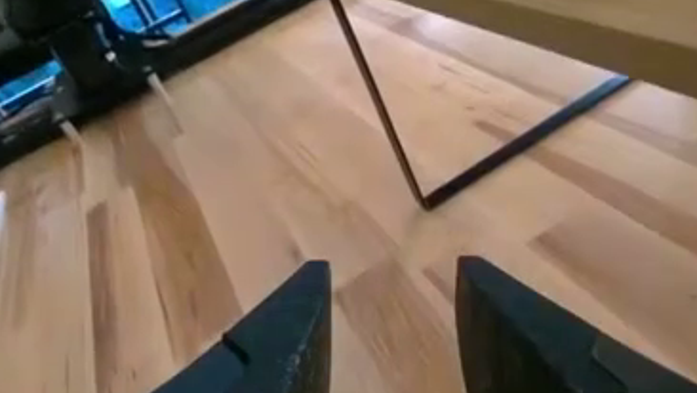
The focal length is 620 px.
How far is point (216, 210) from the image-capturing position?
17.00 inches

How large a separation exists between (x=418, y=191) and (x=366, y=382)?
122 mm

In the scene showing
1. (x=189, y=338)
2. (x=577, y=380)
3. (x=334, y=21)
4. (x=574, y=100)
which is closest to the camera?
(x=577, y=380)

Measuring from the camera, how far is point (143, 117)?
25.17 inches

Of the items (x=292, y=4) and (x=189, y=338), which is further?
(x=292, y=4)

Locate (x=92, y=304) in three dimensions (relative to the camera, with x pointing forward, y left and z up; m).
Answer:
(0.396, 0.166, -0.069)

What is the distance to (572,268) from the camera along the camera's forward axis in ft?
0.910

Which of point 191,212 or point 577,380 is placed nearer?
point 577,380

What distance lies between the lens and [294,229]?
38.0cm

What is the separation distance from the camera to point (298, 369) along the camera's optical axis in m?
0.067

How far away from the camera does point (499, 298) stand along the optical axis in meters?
0.088

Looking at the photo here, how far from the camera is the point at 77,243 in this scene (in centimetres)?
47.2

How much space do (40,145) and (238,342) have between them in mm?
701

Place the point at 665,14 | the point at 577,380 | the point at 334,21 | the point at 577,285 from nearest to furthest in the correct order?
1. the point at 577,380
2. the point at 665,14
3. the point at 577,285
4. the point at 334,21

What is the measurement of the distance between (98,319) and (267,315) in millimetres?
339

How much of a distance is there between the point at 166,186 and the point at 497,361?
442mm

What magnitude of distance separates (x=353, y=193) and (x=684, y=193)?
0.596 feet

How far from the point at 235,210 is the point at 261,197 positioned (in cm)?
2.0

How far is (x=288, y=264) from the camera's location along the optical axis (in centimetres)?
35.5

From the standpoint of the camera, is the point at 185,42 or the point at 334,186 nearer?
the point at 334,186

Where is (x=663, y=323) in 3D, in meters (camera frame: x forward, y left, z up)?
(0.241, -0.121, -0.048)

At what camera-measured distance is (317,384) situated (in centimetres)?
8.2

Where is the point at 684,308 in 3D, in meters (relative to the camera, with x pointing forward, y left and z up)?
(0.242, -0.130, -0.043)
